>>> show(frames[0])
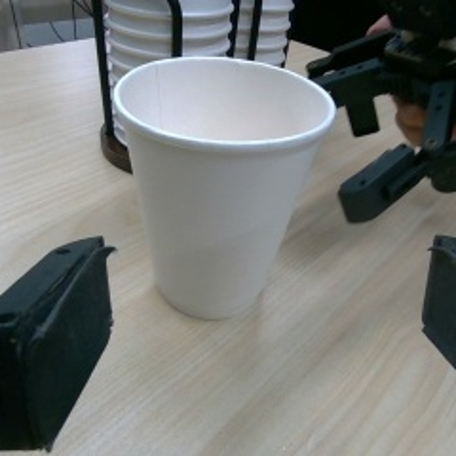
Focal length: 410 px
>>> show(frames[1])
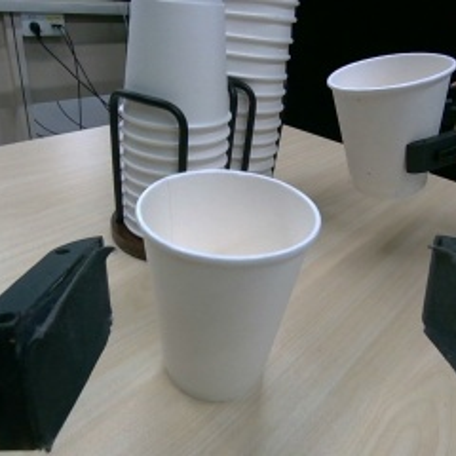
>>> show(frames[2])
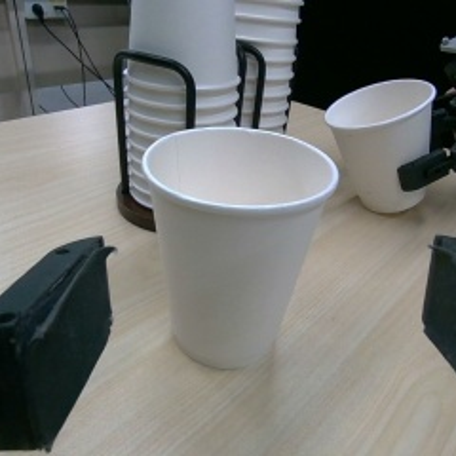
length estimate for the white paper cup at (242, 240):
12.0 centimetres
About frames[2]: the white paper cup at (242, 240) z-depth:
16.2 centimetres
